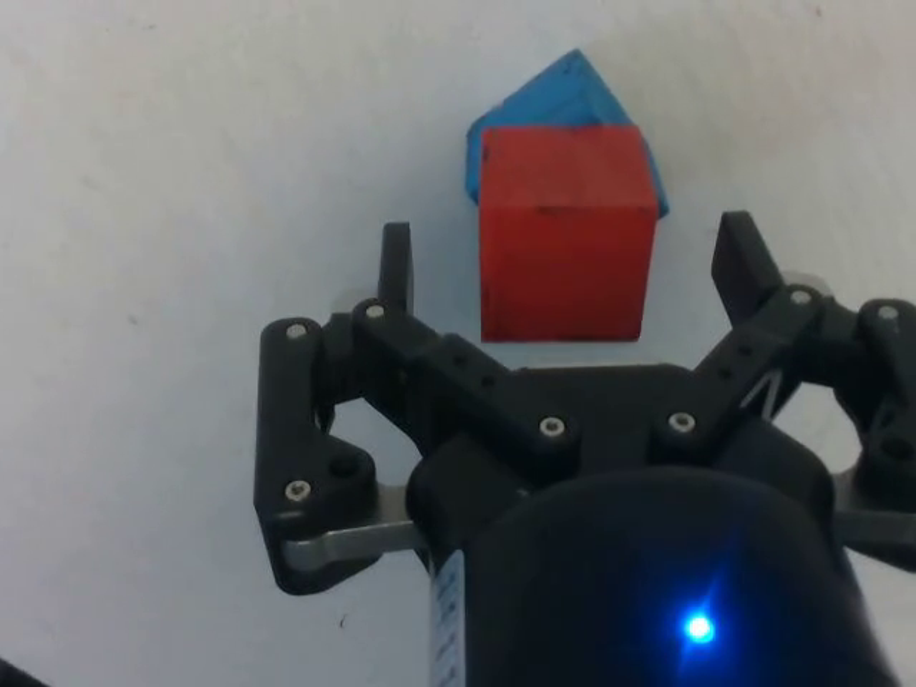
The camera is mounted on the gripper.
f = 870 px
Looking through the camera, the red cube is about 24.0 cm away.
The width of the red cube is 4.7 cm.
